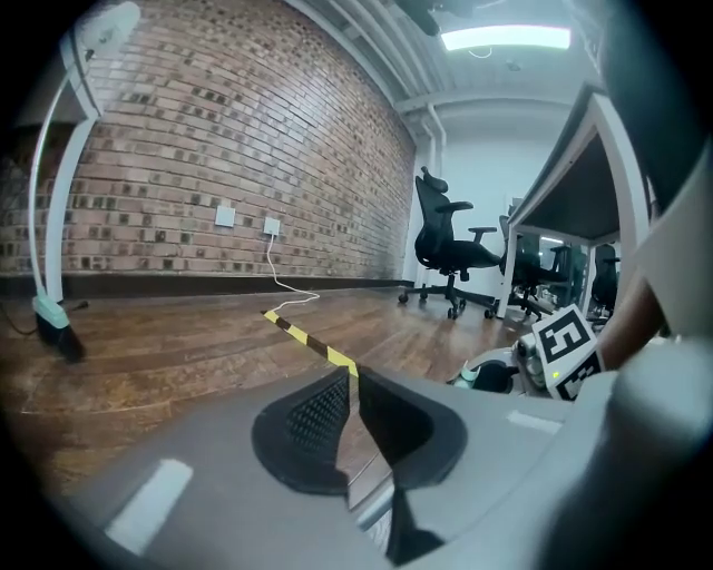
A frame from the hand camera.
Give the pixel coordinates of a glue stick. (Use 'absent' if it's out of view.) absent
Find an office chair. Give the pixel, then the depth in centimeters. (Use 'absent' if it's out of view.) (446, 241), 100 cm
depth from camera for the scale at (561, 66)
(Use 'absent' if it's out of view.) absent
So how far away from us is pixel (379, 145) in this picture? 149 cm.
Where along the depth axis is pixel (221, 222), counting from the camera? 65 cm.
